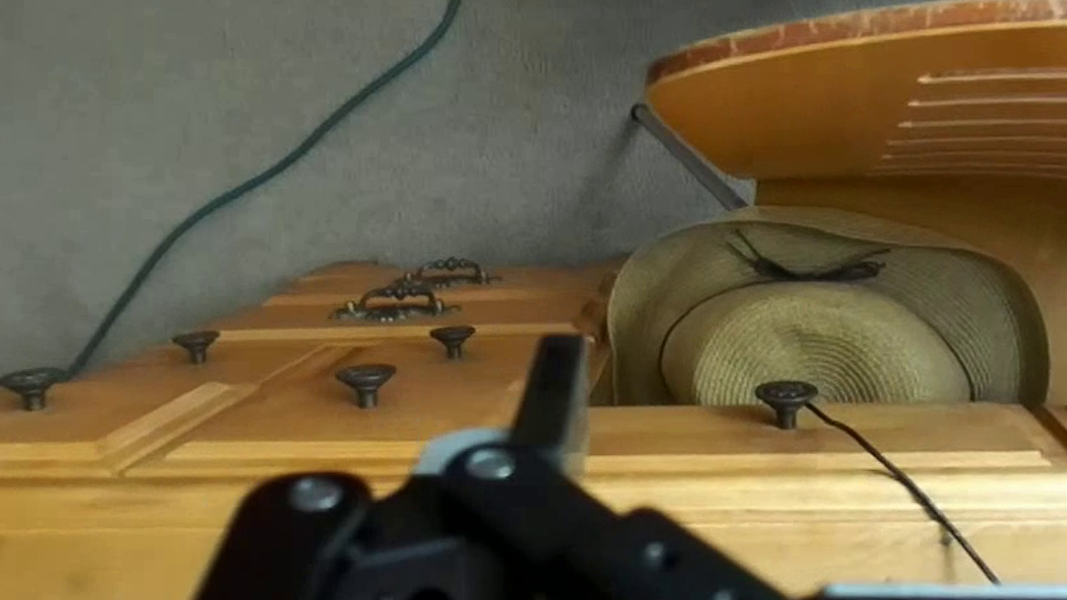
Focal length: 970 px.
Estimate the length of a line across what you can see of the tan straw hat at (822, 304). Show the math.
Actual span ≈ 32.2 cm
Edge pixels: (609, 306), (1035, 304)
Span in the image = sqrt((1035 - 609)^2 + (306 - 304)^2) = 426 px
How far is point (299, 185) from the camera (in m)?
1.149
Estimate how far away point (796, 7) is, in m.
1.080
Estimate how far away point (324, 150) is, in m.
1.140
